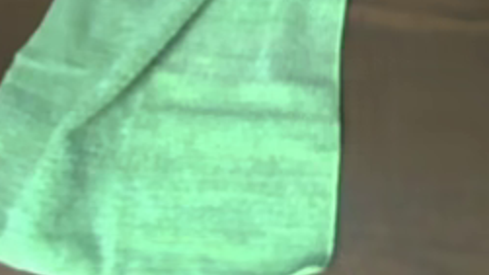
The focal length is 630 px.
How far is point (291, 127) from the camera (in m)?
0.459
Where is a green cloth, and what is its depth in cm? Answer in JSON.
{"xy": [139, 176], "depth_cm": 45.7}
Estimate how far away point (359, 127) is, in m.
0.464
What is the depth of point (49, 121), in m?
0.468
